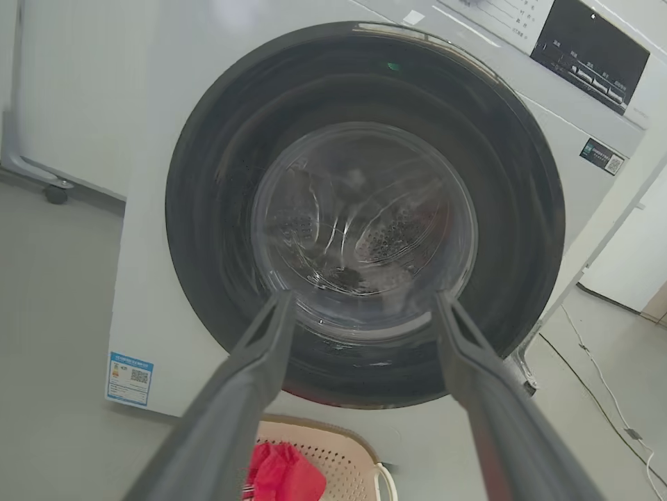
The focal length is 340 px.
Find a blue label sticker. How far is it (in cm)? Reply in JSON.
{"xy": [130, 371], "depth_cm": 52.2}
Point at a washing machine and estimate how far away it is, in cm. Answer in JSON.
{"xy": [386, 141], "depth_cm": 40.8}
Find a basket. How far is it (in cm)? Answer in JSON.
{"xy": [333, 449], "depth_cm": 55.7}
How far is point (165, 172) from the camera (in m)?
0.391
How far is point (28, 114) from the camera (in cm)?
85.5
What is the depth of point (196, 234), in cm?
40.5
